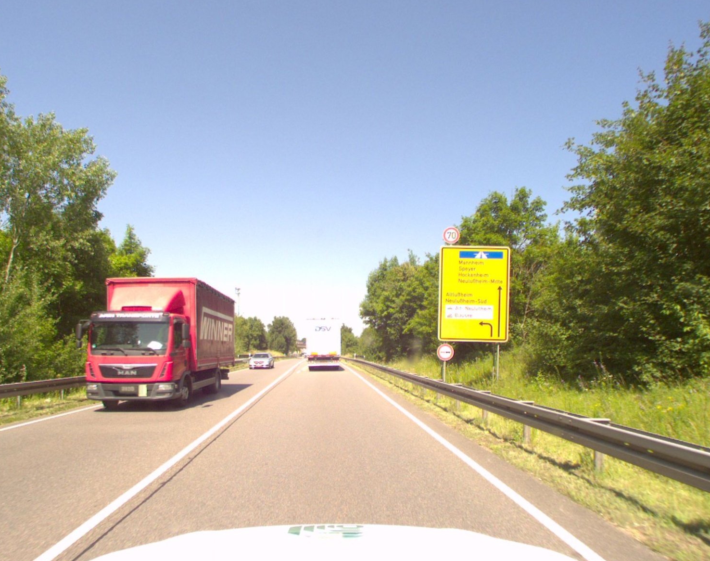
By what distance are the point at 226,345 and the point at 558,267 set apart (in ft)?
38.6

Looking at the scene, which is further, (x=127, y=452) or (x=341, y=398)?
(x=341, y=398)

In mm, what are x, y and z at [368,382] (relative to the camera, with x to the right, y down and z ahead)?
(545, 4845, 21873)

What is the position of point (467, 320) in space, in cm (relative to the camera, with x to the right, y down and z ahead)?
(399, 151, 1728)

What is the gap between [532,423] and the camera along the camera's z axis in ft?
21.4

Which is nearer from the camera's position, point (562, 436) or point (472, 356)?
point (562, 436)

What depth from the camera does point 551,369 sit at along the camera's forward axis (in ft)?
52.2

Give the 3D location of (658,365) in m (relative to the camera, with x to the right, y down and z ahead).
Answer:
(6.67, 1.91, 10.73)

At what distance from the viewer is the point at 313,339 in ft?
111

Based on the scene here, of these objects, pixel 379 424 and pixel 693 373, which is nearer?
pixel 379 424

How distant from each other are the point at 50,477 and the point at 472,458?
546 cm

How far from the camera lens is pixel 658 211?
34.8ft

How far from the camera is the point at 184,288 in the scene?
14168mm

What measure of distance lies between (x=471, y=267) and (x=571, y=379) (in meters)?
5.38

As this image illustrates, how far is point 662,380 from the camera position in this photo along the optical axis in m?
10.9

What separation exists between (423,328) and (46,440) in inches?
1184

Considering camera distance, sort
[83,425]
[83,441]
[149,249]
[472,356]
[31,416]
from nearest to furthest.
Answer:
[83,441]
[83,425]
[31,416]
[472,356]
[149,249]

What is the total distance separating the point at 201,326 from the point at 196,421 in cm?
482

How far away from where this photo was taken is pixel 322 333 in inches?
1340

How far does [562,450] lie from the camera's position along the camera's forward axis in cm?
764

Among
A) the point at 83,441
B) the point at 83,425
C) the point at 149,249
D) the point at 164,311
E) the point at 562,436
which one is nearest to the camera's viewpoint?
the point at 562,436

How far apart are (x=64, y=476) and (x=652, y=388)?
10.4 metres

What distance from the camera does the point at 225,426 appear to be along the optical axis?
8979mm
